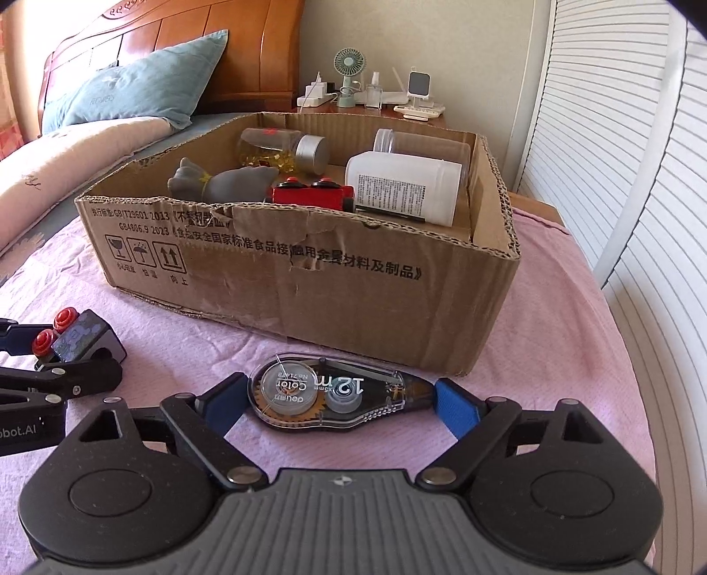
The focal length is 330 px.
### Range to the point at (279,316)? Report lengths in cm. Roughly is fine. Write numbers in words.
sixteen centimetres

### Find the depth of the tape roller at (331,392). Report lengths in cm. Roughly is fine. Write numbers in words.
thirteen centimetres

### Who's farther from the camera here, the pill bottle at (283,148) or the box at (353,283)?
the pill bottle

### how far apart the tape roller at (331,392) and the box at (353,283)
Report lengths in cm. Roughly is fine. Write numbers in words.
four centimetres

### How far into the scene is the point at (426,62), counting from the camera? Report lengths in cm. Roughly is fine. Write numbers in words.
ninety-one centimetres

